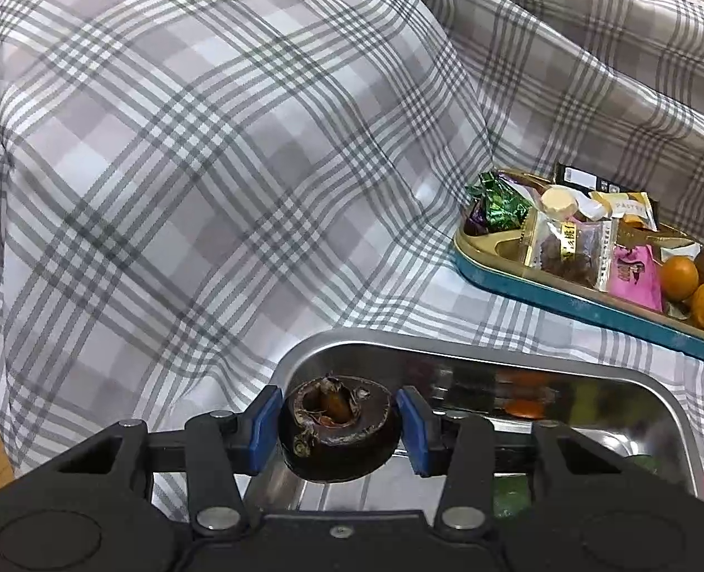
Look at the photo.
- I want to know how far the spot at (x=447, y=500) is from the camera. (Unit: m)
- Approx. 0.065 m
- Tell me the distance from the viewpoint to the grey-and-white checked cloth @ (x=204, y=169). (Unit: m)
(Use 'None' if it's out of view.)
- Approx. 0.227 m
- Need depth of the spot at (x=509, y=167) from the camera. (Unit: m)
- Approx. 0.461 m
